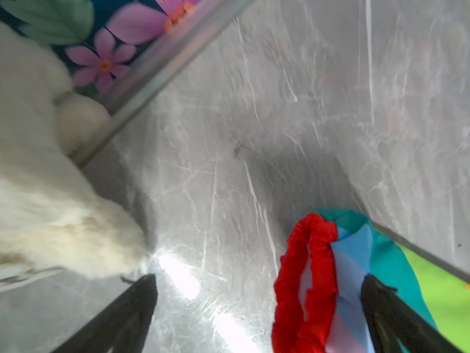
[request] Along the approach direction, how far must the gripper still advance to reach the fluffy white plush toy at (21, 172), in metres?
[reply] 0.026 metres
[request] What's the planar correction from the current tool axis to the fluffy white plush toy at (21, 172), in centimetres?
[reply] left by 11.6 centimetres, up by 4.0 centimetres
